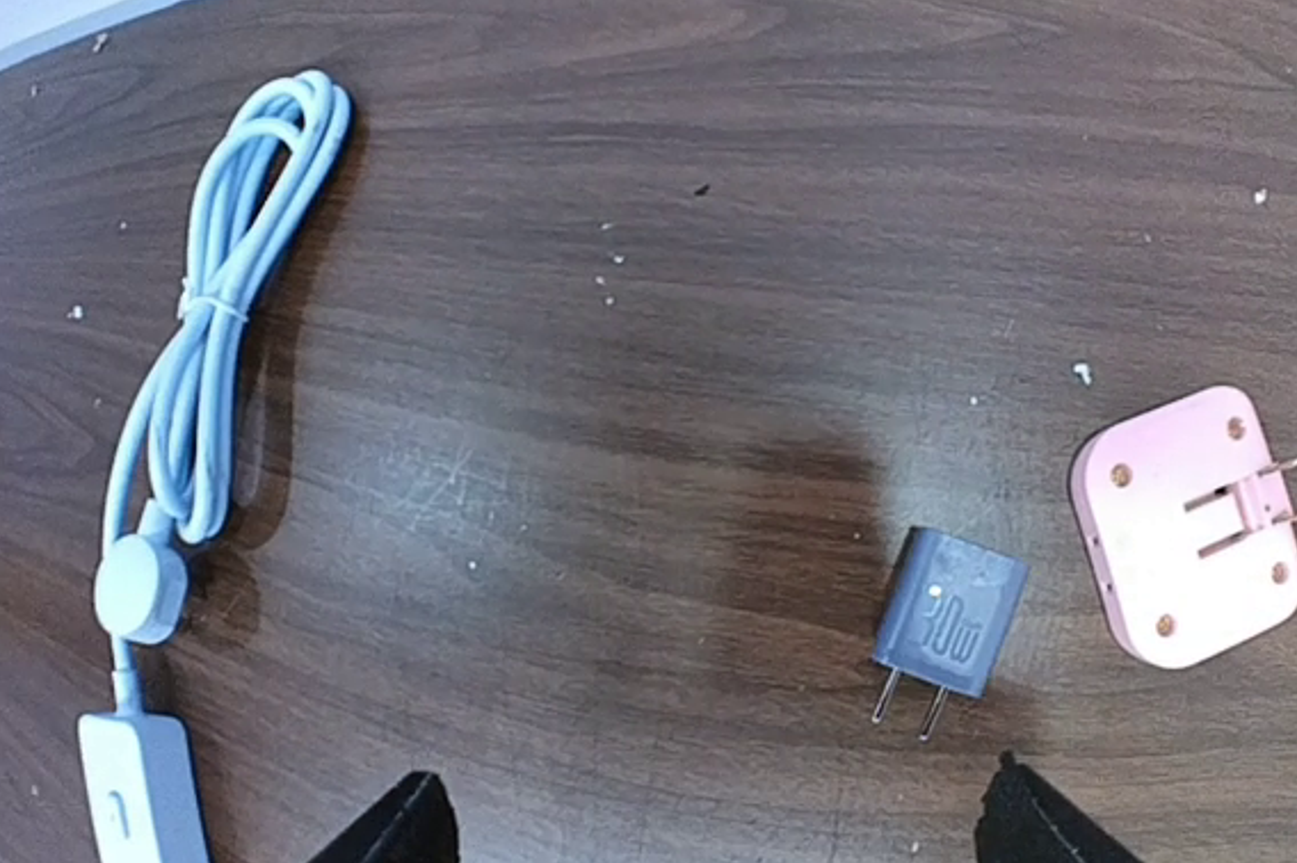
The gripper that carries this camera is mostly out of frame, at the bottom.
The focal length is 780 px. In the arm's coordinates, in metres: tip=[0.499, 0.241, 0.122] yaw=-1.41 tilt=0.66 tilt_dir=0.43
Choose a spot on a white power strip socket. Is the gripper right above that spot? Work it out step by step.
White power strip socket: pixel (133, 754)
Spot straight below the gripper: (799, 699)
Offset right in the picture ≈ -0.227 m
Offset up in the picture ≈ -0.040 m
Picture right, in the arm's axes = (cos(yaw), sin(yaw)) = (cos(-1.41), sin(-1.41)) = (0.160, -0.987)
Picture up, in the arm's axes = (-sin(yaw), cos(yaw)) = (0.987, 0.160)
Move = offset right × picture right + offset up × picture up = -0.227 × (0.160, -0.987) + (-0.040) × (0.987, 0.160) = (-0.076, 0.218) m
Goal = tip + move = (0.499, 0.241) + (-0.076, 0.218) = (0.423, 0.459) m
Length of the move = √((-0.076)² + 0.218²) = 0.231 m
Lined up (within 0.02 m)? 0.231 ≥ 0.02, so no
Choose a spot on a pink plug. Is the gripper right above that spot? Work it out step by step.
Pink plug: pixel (1179, 492)
Spot straight below the gripper: (799, 699)
Offset right in the picture ≈ 0.100 m
Offset up in the picture ≈ 0.048 m
Picture right, in the arm's axes = (cos(yaw), sin(yaw)) = (cos(-1.41), sin(-1.41)) = (0.160, -0.987)
Picture up, in the arm's axes = (-sin(yaw), cos(yaw)) = (0.987, 0.160)
Move = offset right × picture right + offset up × picture up = 0.100 × (0.160, -0.987) + 0.048 × (0.987, 0.160) = (0.063, -0.091) m
Goal = tip + move = (0.499, 0.241) + (0.063, -0.091) = (0.562, 0.150) m
Length of the move = √(0.063² + (-0.091)²) = 0.111 m
Lined up (within 0.02 m)? 0.111 ≥ 0.02, so no
